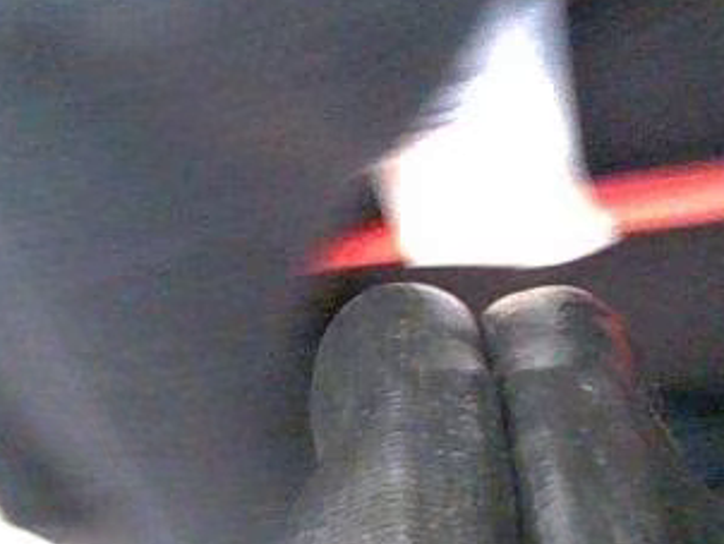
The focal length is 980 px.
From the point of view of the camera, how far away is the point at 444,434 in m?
0.062

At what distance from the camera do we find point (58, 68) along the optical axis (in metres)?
0.077

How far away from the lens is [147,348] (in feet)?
0.295

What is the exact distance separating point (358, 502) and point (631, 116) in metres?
0.059

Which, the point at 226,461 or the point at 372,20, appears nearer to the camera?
the point at 372,20

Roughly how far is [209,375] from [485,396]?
0.033 meters

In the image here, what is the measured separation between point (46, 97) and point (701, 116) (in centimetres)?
5.8

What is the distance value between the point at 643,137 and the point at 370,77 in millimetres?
38

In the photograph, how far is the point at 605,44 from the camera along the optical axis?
99 mm

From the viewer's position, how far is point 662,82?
3.74 inches

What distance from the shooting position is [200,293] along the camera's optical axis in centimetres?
8.7

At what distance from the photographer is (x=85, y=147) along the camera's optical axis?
8.0cm

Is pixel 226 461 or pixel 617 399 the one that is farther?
pixel 226 461

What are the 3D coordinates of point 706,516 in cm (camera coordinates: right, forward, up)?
(2.1, 5.9, -1.5)

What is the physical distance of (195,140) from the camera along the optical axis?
0.079 metres

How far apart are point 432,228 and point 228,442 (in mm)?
31

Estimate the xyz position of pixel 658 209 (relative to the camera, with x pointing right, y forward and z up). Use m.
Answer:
(0.033, 0.107, 0.007)

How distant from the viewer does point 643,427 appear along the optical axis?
6.4cm

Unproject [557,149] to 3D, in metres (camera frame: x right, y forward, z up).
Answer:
(0.021, 0.106, 0.013)
